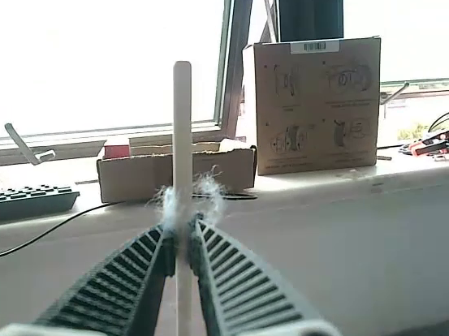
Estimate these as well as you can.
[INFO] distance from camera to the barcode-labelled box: 530 millimeters
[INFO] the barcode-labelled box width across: 183 millimeters
